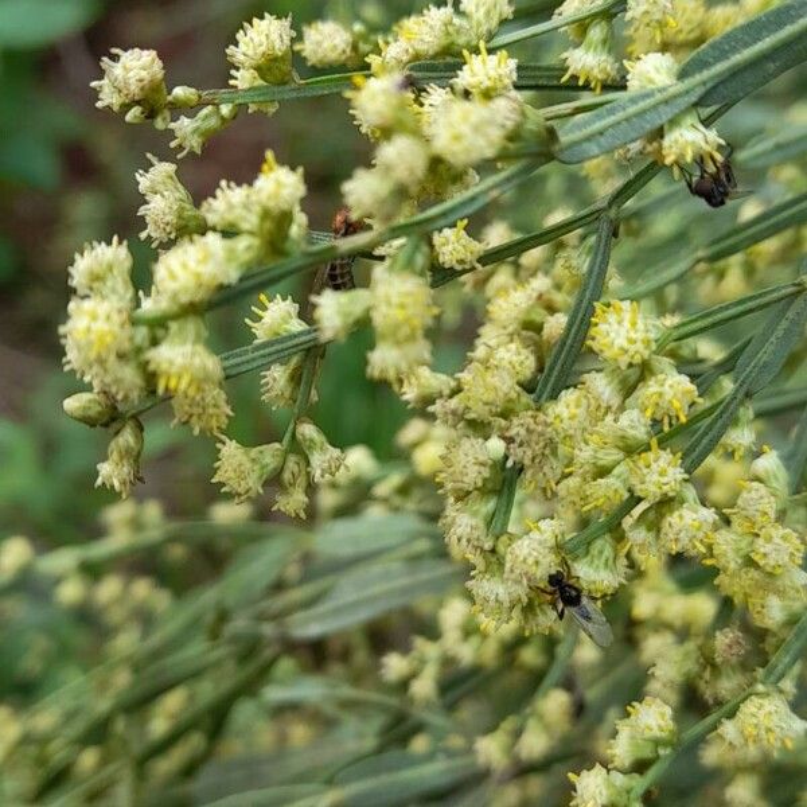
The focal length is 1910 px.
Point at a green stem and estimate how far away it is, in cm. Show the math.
Position in the image: (414, 73)
Opposite edges: (197, 105), (620, 85)
Size in the image = √((620 - 197)² + (105 - 85)²) = 423 px
Real size ≈ 3.8 cm
Distance from the camera = focal length × real size / size in the image = 1910 × 3.8 / 423 = 17.2 cm
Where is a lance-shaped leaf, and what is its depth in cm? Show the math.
Position in the image: (371, 596)
Opposite edges: (281, 630), (455, 565)
Size in the image = √((455 - 281)² + (630 - 565)²) = 186 px
Real size ≈ 2.5 cm
Distance from the camera = focal length × real size / size in the image = 1910 × 2.5 / 186 = 25.7 cm
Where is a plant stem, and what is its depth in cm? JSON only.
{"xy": [303, 393], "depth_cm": 16.5}
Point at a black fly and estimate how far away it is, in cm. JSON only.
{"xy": [579, 608], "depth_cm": 17.5}
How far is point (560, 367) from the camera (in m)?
0.166
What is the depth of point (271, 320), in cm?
16.7
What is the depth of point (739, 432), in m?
0.170
